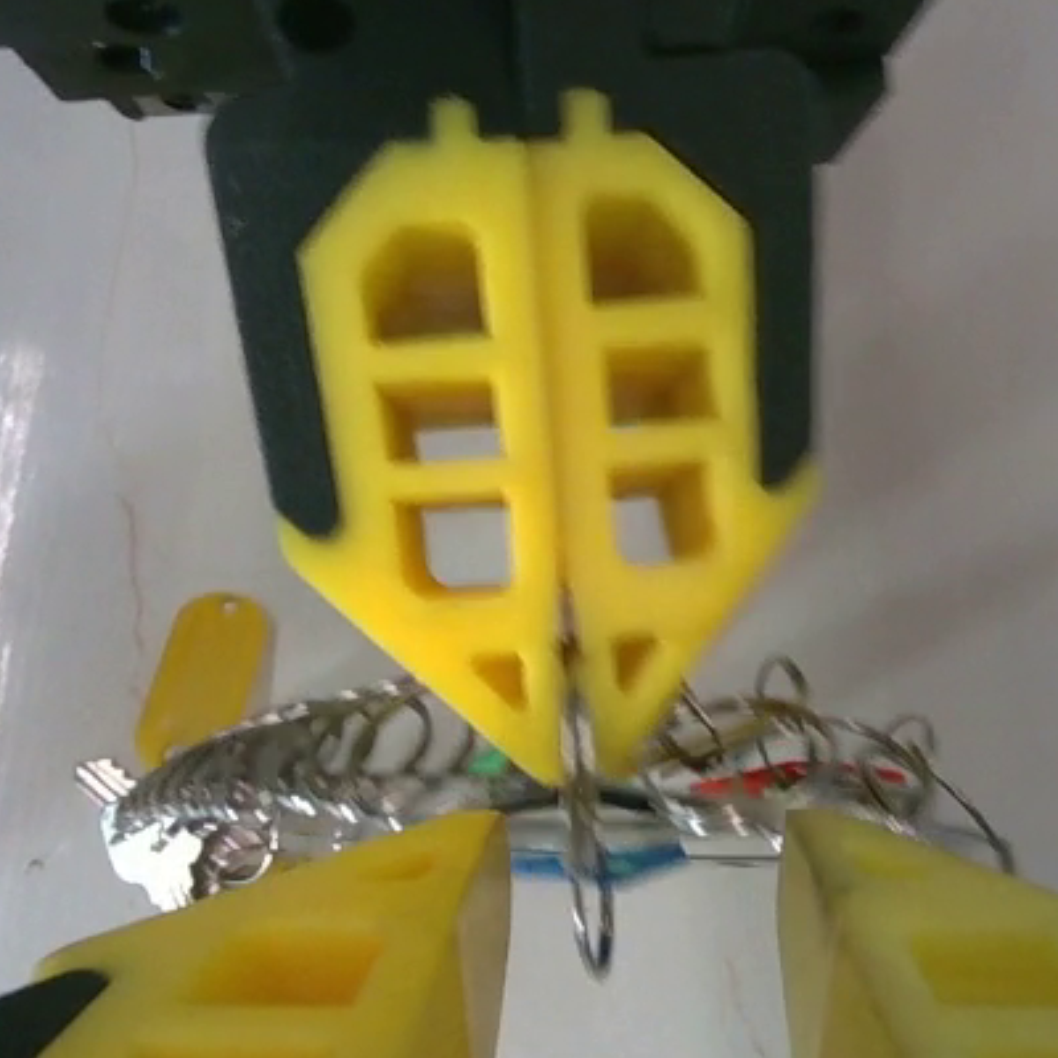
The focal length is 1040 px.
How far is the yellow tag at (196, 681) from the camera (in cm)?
25.0
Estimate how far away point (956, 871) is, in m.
0.078
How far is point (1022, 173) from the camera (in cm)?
36.2
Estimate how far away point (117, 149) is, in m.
0.290
